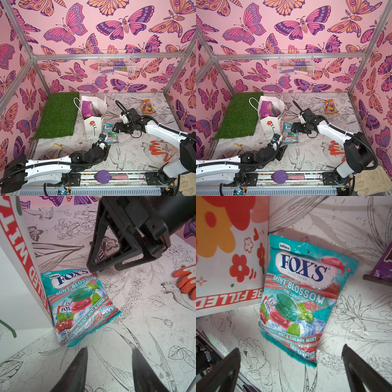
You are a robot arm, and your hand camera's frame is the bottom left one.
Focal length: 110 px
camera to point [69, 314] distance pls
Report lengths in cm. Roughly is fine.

22

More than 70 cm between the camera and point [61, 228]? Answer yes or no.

No.

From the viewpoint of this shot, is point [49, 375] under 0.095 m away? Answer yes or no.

No.

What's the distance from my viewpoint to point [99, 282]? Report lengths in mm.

259

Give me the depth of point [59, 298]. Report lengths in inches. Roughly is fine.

9

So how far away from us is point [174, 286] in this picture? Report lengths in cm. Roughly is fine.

32

